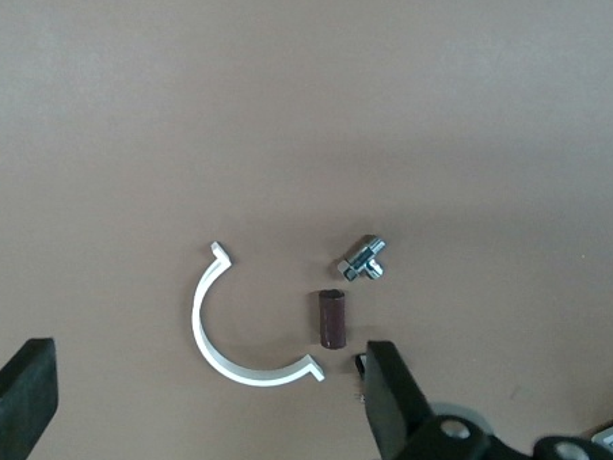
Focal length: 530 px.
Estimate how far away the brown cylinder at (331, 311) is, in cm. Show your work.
Real size ≈ 6.7 cm
Endpoints: (331, 289), (333, 349)
Apparent size = √((333 − 331)² + (349 − 289)²) = 60 px
Distance from the camera = focal length × real size / apparent size = 530 × 6.7 / 60 = 59.2 cm
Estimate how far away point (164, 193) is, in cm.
58.8
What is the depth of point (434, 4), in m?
0.577
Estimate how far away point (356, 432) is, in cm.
63.2
